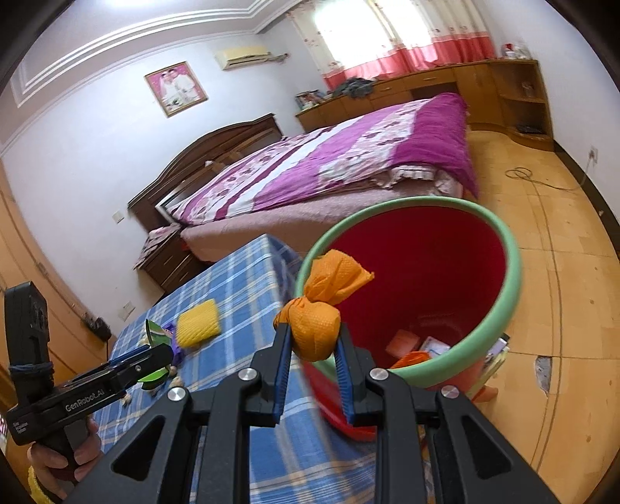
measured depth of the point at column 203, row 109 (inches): 78.5
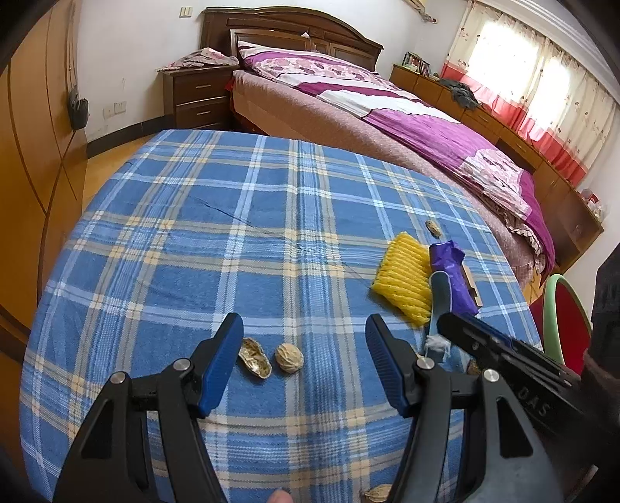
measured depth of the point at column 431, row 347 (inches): 6.1
